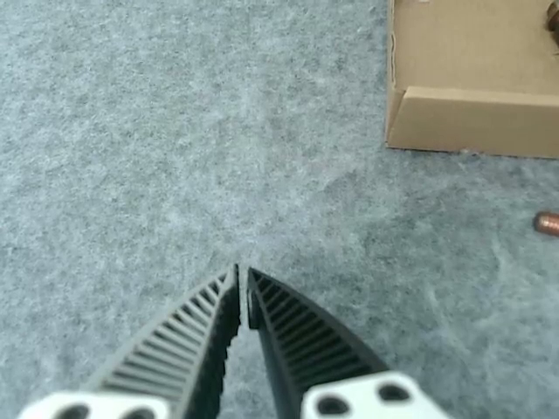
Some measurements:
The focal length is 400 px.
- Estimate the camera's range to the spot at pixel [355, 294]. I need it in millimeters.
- approximately 182mm
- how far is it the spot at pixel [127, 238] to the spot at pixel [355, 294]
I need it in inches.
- approximately 4.6in
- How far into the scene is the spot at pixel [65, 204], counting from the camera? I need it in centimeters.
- approximately 21.6cm
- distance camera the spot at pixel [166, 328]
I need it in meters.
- approximately 0.095m
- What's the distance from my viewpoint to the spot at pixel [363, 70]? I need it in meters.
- approximately 0.224m
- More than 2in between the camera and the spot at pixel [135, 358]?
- yes
